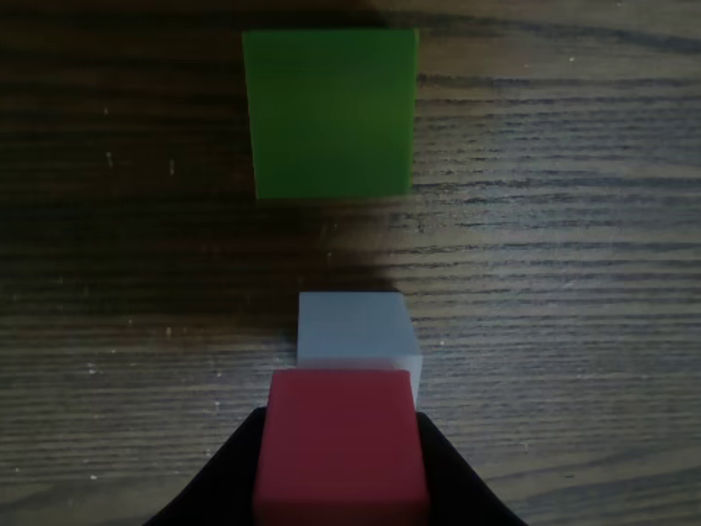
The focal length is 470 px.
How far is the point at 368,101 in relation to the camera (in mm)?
73

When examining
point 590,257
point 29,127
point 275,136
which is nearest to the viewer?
point 275,136

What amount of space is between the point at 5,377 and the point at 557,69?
0.155m

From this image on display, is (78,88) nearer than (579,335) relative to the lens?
Yes

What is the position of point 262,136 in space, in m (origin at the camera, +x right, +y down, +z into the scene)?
(-0.014, -0.020, 0.074)

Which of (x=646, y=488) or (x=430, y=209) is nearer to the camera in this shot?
(x=430, y=209)

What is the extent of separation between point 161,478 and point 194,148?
4.11 inches

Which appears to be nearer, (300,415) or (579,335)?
(300,415)

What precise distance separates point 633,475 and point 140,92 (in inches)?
7.34

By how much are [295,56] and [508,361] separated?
0.102 metres

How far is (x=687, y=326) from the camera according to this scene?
0.134 meters

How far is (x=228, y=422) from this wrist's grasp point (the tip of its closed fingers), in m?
0.052

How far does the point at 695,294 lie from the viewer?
129mm

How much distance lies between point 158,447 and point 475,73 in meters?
0.131

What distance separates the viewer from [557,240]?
11.8 centimetres

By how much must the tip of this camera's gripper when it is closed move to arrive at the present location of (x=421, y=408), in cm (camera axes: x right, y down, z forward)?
(2.4, 0.7, 4.3)

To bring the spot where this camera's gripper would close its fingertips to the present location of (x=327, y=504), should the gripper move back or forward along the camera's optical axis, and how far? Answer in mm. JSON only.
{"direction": "back", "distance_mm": 28}

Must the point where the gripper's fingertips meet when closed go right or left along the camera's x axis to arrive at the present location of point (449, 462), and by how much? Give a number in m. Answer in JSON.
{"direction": "right", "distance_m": 0.019}

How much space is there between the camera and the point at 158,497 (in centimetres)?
14.8

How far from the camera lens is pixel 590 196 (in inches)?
4.49

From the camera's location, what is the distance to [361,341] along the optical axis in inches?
4.00

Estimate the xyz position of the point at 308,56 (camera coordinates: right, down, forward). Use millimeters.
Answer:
(-6, -30, 69)

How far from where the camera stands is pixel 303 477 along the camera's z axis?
71 mm

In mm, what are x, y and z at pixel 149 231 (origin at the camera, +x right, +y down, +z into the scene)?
(-47, -7, 108)

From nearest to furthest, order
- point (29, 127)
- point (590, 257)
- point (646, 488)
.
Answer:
1. point (29, 127)
2. point (590, 257)
3. point (646, 488)

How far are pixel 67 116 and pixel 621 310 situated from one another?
0.143m

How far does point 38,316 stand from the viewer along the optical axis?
0.115m
